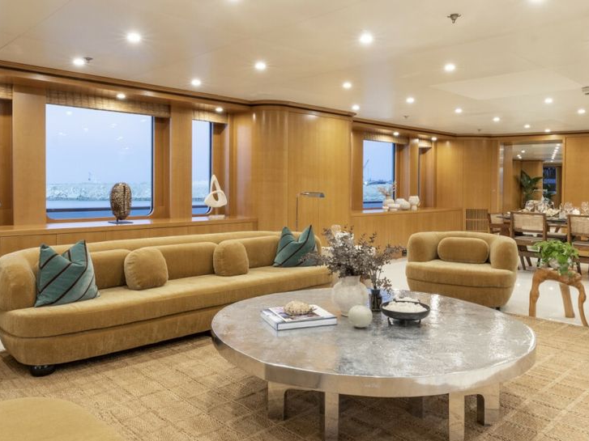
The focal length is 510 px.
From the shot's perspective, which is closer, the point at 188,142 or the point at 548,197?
the point at 188,142

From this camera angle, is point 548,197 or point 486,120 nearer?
point 486,120

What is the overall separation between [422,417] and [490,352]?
56 centimetres

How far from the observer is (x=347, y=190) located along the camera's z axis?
836 centimetres

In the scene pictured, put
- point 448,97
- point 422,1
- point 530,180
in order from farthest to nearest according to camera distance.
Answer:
point 530,180
point 448,97
point 422,1

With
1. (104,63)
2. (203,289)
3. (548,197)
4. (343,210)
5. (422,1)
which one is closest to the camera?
(422,1)

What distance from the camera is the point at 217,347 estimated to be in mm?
2915

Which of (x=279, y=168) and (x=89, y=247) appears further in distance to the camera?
(x=279, y=168)

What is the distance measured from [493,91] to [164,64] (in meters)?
4.09

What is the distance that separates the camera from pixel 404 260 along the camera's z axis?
371 inches

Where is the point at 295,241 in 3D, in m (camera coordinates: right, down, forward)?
(0.01, 0.23, 5.59)

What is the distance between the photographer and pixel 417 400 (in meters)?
2.90

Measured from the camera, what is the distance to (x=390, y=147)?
10978 mm

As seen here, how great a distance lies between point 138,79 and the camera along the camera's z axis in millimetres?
6021

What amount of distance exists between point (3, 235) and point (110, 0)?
9.35 ft

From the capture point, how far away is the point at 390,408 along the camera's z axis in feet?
9.83

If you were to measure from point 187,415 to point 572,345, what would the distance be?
3.16 metres

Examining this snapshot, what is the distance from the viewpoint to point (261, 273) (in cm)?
505

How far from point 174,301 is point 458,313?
2200 millimetres

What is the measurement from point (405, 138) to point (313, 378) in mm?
9098

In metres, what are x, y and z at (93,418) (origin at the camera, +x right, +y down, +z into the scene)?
(-0.79, 0.78, 2.03)

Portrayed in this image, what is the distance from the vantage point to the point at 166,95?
654 centimetres

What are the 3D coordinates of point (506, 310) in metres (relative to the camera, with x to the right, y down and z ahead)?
(2.28, 0.97, 5.40)
